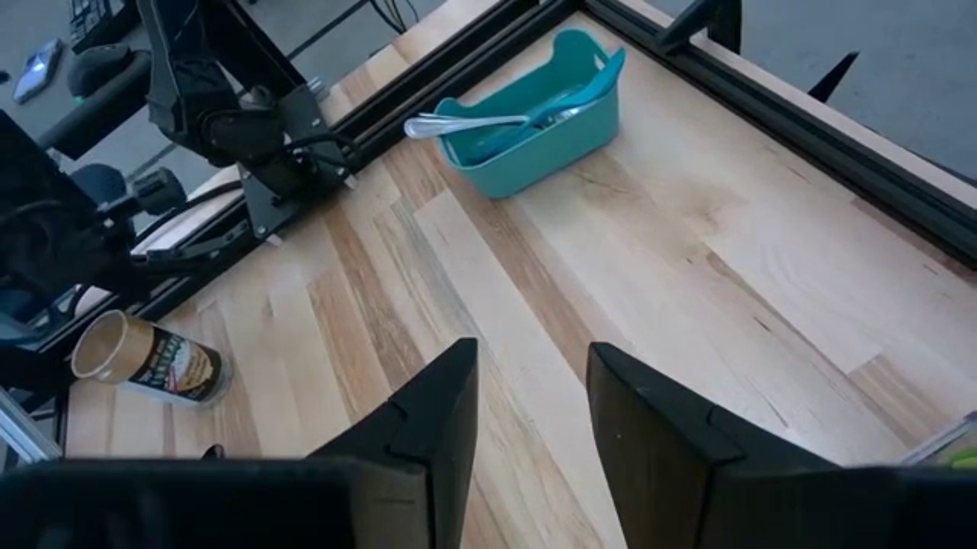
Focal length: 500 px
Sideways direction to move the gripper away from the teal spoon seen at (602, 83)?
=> left
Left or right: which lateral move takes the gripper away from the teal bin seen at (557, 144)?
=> left
